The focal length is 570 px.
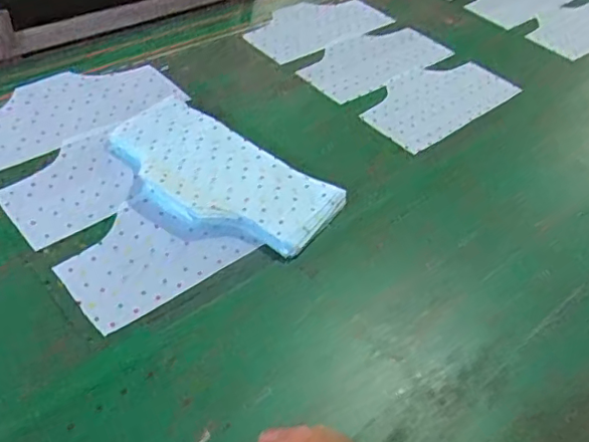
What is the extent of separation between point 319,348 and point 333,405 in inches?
2.84

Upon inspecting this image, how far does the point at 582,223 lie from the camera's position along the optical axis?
872 millimetres

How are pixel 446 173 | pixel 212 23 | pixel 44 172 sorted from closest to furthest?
1. pixel 44 172
2. pixel 446 173
3. pixel 212 23

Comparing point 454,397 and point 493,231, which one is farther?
point 493,231

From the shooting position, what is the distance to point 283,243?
719 mm

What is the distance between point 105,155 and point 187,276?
0.254m

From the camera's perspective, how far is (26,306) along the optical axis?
63.2 cm

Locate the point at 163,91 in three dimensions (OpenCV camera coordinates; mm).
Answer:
(-217, -214, 943)

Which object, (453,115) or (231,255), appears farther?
(453,115)

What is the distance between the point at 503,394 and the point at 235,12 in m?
0.976

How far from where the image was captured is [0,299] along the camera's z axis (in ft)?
2.085

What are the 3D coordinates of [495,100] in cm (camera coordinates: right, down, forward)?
(36.8, -22.0, 104.6)

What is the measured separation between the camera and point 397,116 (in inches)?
39.11

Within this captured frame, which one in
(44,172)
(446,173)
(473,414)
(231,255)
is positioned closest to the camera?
(473,414)

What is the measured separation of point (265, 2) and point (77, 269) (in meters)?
0.855

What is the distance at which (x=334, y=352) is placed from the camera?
0.637m

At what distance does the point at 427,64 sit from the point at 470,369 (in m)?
0.675

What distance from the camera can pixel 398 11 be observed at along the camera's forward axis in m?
1.321

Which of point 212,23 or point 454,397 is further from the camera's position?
point 212,23

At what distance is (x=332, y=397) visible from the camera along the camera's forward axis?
592 mm

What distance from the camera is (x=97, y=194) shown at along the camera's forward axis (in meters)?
0.770

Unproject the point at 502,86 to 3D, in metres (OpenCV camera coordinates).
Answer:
(0.393, -0.254, 1.080)

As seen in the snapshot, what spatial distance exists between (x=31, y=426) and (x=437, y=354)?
0.426 m
